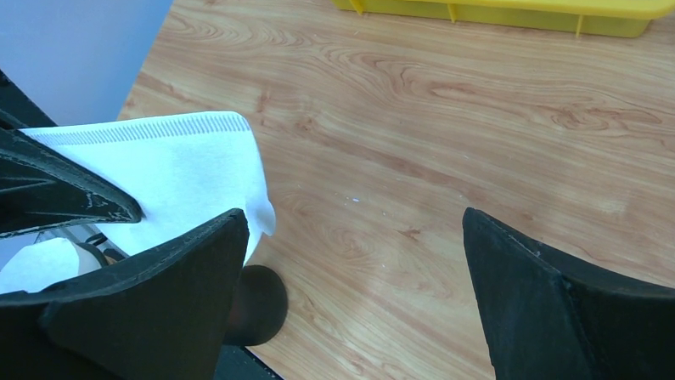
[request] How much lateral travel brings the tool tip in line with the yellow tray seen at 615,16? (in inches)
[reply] Right 8.5 in.
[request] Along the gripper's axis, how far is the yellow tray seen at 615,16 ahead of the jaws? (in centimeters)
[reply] Approximately 20.3 cm.
